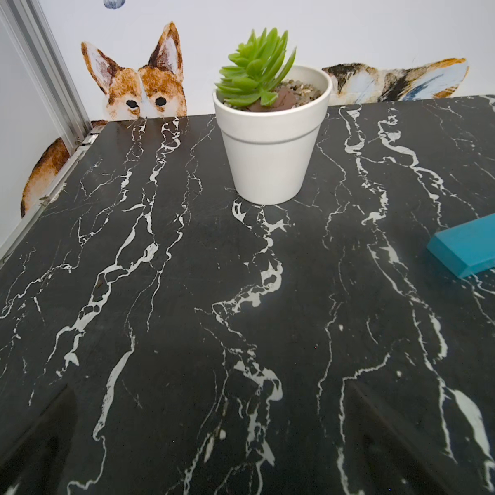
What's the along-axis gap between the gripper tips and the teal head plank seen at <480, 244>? Roughly 10.4 cm.
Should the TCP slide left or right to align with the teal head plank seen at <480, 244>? Right.
